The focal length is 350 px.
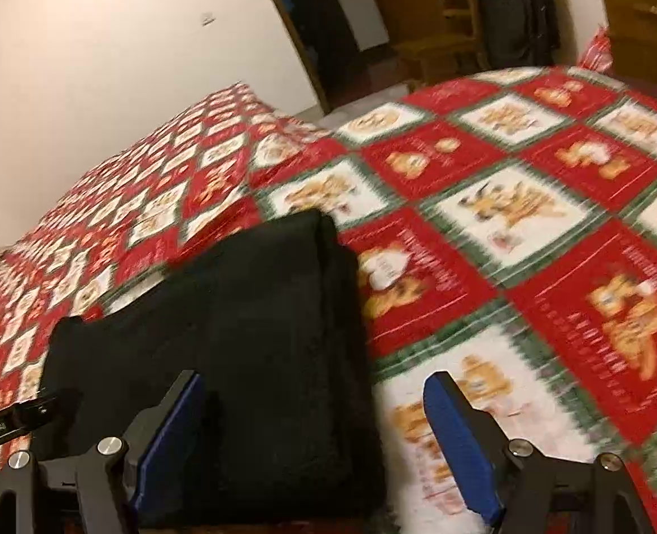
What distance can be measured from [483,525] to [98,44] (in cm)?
276.9

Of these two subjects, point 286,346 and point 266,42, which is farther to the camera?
point 266,42

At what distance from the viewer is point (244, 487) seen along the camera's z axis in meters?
0.093

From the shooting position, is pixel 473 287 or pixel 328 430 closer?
pixel 328 430

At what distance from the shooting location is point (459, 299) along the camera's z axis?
16.1 centimetres

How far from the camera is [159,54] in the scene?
186.3 centimetres

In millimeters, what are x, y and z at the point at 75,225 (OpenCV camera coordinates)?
(-594, -106, 655)

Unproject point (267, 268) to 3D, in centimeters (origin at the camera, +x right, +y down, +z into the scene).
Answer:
(-2.9, 0.1, 16.4)

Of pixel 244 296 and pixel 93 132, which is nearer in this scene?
pixel 244 296

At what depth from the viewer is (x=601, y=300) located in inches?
4.97

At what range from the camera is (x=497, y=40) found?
1377mm

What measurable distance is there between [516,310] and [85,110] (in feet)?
8.861

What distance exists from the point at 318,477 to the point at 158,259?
12.13 inches

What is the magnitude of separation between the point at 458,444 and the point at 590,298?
0.108 metres

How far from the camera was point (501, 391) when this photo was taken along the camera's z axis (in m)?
0.119

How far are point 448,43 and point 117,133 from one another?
2.207 metres

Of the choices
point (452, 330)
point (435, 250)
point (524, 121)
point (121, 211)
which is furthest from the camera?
point (121, 211)

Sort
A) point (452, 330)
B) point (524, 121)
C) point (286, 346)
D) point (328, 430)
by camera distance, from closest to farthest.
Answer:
point (328, 430) < point (286, 346) < point (452, 330) < point (524, 121)

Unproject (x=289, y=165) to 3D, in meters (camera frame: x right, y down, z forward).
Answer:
(-0.038, -0.101, 0.334)

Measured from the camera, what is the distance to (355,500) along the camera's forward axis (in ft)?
0.291

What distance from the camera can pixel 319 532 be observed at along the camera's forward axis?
0.311 ft

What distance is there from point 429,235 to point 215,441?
159 mm

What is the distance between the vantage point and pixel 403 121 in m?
0.321
